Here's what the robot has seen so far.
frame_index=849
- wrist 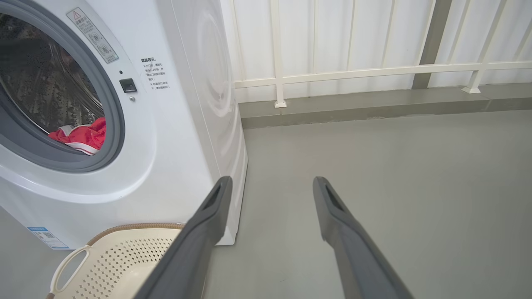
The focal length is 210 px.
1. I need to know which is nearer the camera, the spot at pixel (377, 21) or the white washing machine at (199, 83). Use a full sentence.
Checking the spot at pixel (377, 21) against the white washing machine at (199, 83), the one with less depth is the white washing machine at (199, 83).
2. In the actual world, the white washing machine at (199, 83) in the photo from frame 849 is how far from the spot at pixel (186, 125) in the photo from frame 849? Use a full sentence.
The vector from the white washing machine at (199, 83) in the photo from frame 849 to the spot at pixel (186, 125) in the photo from frame 849 has a length of 3.8 inches.
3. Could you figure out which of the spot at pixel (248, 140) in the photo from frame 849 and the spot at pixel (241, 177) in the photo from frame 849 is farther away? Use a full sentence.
Of the spot at pixel (248, 140) in the photo from frame 849 and the spot at pixel (241, 177) in the photo from frame 849, the one sitting further away is the spot at pixel (248, 140) in the photo from frame 849.
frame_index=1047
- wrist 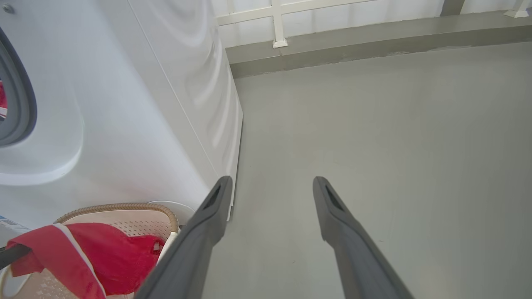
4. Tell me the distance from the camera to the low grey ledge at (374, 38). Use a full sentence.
In camera coordinates, the low grey ledge at (374, 38) has a depth of 37.0 inches.
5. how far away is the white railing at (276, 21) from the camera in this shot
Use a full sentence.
The white railing at (276, 21) is at a depth of 38.3 inches.
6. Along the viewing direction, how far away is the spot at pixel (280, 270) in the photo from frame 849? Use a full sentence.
The z-distance from the camera to the spot at pixel (280, 270) in the photo from frame 849 is 21.2 inches.
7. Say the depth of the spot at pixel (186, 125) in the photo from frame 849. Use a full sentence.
From the look of it, the spot at pixel (186, 125) in the photo from frame 849 is 14.3 inches from the camera.
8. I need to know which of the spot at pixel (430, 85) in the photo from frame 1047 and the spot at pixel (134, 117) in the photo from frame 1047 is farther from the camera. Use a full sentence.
From the camera's viewpoint, the farther of the spot at pixel (430, 85) in the photo from frame 1047 and the spot at pixel (134, 117) in the photo from frame 1047 is the spot at pixel (430, 85) in the photo from frame 1047.
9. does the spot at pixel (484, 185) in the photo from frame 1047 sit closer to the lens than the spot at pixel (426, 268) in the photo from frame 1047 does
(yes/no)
no
